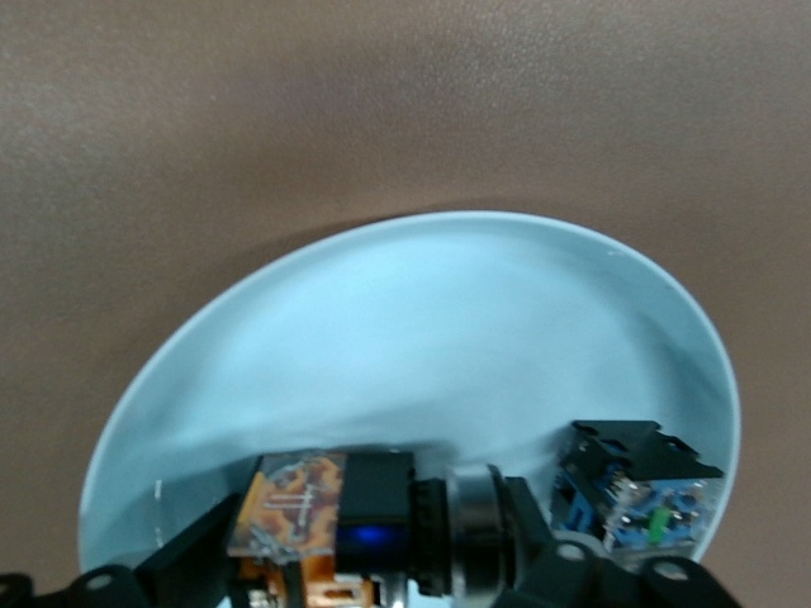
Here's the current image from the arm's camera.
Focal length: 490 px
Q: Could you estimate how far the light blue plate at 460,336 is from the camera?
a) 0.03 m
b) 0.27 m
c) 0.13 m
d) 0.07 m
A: c)
